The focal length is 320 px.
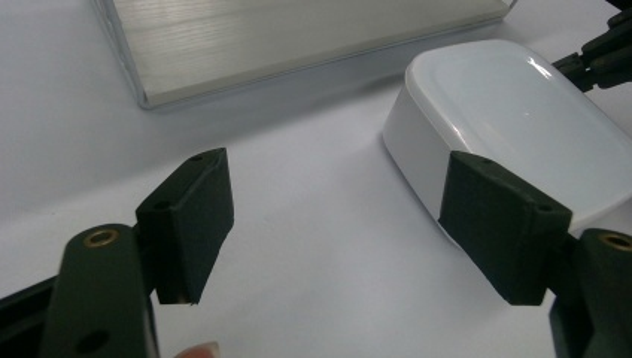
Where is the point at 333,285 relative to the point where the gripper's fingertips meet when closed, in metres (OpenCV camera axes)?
(0.005, 0.062, 0.068)

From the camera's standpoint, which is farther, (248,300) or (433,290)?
(433,290)

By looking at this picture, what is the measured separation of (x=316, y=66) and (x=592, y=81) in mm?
197

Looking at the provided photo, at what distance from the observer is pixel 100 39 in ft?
0.777

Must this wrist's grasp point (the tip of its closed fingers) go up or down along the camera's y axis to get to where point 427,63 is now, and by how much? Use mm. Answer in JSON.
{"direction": "up", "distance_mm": 63}

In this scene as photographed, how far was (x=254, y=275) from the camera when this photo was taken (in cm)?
17.0

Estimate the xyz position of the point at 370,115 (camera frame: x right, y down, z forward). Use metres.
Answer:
(0.042, -0.049, 0.251)

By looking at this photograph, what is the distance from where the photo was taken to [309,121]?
0.235 meters

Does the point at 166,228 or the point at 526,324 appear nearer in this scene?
the point at 166,228

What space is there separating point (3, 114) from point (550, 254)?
0.271m

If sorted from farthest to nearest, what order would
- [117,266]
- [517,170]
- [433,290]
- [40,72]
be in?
1. [40,72]
2. [433,290]
3. [517,170]
4. [117,266]

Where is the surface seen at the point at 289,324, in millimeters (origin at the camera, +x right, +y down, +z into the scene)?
(-13, 72, 161)

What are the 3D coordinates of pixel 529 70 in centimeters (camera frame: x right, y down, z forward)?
(14.0, -7.1, 21.0)

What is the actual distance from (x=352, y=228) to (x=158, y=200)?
0.137 metres

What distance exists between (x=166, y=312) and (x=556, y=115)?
0.789ft

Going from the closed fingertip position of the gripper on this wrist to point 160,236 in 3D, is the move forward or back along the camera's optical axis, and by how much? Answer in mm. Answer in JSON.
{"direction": "back", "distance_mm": 34}

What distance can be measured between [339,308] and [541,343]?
0.390 feet

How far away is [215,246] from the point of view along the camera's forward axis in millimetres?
92

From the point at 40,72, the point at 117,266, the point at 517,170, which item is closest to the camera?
the point at 117,266

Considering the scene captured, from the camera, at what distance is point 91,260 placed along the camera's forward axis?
0.064 m

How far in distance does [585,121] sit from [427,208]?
0.346ft

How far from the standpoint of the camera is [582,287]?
0.064 m

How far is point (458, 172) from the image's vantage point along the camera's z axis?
0.100m

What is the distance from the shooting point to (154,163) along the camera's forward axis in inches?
7.61

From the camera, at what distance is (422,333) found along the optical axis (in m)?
0.172

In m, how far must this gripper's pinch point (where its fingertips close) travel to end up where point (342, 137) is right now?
0.128

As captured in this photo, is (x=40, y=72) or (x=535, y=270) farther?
(x=40, y=72)
